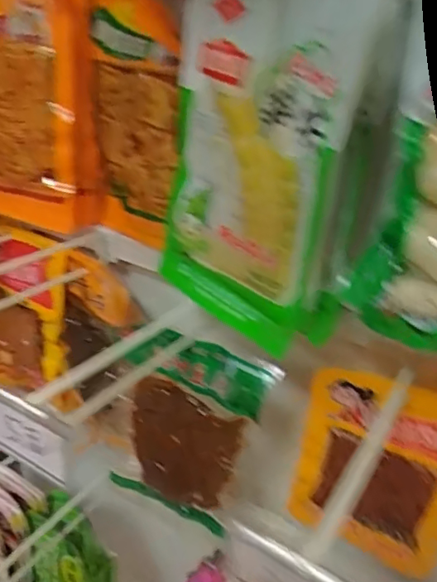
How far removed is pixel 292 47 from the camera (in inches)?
14.34

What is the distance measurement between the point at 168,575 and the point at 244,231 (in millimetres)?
690

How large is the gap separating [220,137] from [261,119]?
0.147ft

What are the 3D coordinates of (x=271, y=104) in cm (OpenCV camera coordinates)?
(3.6, -12.8, 38.9)

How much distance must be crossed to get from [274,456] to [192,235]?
13.24 inches

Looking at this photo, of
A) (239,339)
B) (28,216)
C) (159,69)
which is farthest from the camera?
(28,216)

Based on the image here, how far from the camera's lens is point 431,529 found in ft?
1.652

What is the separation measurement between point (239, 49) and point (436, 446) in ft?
1.143

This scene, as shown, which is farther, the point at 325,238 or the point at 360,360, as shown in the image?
the point at 360,360

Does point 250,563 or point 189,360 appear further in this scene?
point 189,360

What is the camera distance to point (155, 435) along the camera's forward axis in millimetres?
576

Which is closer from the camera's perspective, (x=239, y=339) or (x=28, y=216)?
(x=239, y=339)

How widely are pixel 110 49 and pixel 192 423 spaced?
35.6 cm

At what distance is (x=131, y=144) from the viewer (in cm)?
55.8

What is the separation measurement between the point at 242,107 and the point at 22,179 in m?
0.288

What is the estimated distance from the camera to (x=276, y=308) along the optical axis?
44.0 centimetres

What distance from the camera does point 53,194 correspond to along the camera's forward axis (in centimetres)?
56.8

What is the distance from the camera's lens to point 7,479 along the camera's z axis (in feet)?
2.335

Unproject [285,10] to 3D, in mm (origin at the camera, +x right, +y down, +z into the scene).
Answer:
(41, -175, 355)

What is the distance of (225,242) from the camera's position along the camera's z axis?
456mm

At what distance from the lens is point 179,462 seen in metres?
0.581

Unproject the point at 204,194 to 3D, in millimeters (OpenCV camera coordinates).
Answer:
(-12, -79, 461)

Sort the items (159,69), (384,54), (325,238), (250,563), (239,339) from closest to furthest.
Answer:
(250,563), (384,54), (325,238), (159,69), (239,339)
